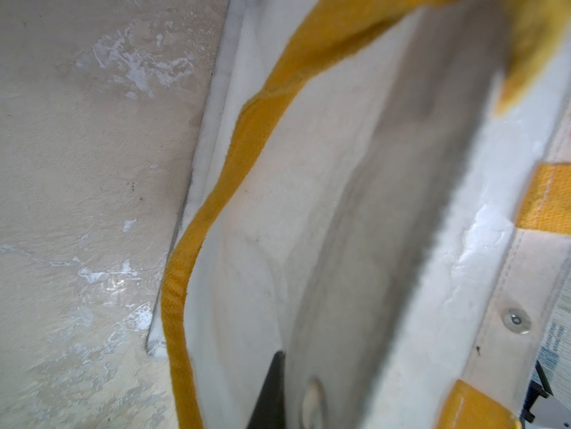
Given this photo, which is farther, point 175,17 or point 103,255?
point 103,255

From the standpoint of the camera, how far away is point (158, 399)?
271mm

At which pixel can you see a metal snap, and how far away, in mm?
(517, 319), 174 mm

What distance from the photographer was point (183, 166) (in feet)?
0.71

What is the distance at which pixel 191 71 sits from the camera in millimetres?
201

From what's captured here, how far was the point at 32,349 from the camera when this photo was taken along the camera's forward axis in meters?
0.21

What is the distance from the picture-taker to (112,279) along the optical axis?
0.22m

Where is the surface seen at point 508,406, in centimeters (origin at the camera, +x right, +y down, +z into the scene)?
(16.0, 12.8, 16.5)

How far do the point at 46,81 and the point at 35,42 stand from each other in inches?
0.88

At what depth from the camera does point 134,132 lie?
19.8 centimetres

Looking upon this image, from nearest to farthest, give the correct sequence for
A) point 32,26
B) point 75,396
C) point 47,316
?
point 32,26
point 47,316
point 75,396

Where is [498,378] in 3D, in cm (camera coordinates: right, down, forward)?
(15.6, 11.2, 16.9)

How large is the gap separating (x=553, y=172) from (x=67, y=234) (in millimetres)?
349

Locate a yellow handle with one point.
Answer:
[201, 223]

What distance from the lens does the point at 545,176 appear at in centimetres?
14.5

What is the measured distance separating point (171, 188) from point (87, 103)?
79 mm

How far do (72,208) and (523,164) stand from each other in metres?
0.33

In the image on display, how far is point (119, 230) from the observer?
0.696 ft
